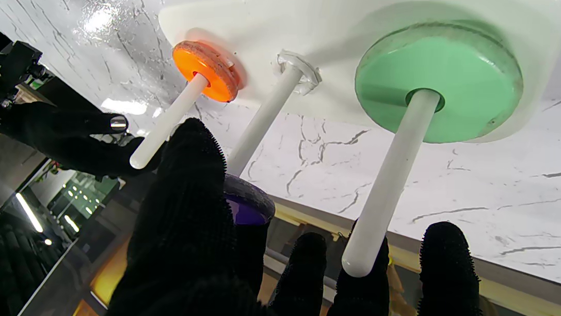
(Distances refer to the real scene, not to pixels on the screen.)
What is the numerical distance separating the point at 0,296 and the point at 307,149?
201.53 inches

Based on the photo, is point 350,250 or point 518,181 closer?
point 350,250

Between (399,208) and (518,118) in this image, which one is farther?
(399,208)

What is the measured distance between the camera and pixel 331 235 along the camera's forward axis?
0.694 meters

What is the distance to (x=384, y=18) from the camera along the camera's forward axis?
110 millimetres

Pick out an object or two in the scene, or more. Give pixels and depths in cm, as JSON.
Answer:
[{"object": "mid rod", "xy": [265, 118], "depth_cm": 14.8}]

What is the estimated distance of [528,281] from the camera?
44.5 centimetres

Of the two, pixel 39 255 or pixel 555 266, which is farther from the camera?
pixel 39 255

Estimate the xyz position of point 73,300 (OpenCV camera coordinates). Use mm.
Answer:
(-755, 517, 1001)

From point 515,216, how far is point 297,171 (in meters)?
0.240

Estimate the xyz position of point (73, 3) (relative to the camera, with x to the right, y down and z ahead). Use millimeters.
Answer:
(-230, -171, 327)

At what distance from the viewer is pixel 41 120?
289mm

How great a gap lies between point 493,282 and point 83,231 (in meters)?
1.503

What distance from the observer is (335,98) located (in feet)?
0.536

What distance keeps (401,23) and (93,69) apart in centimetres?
54.1

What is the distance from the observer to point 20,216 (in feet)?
13.892

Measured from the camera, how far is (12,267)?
3.811 metres

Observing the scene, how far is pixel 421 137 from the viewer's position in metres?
0.106
